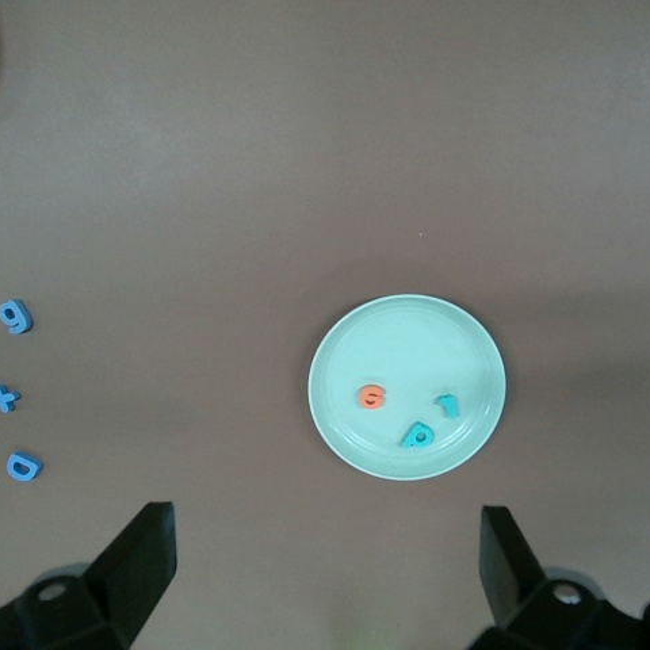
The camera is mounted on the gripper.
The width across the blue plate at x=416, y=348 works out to 8 in.
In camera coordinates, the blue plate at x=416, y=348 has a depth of 21 in.
